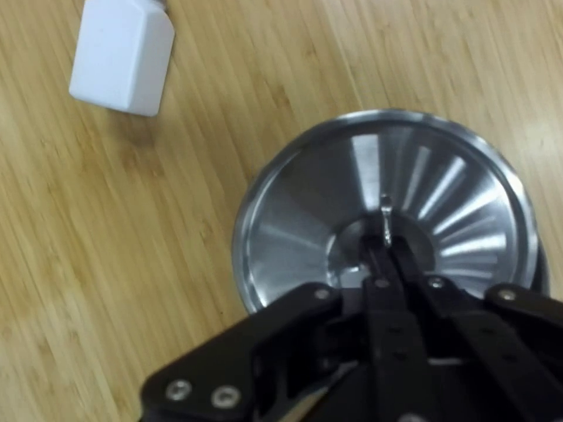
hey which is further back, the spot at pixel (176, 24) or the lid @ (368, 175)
The spot at pixel (176, 24)
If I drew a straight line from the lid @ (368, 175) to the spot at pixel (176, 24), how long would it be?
~16.6 cm
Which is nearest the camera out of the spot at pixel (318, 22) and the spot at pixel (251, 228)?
The spot at pixel (251, 228)
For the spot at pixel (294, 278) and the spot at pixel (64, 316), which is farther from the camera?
The spot at pixel (64, 316)
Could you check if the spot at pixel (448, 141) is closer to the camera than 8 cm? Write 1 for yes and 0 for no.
0
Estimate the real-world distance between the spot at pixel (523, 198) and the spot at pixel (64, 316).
~29.3 cm
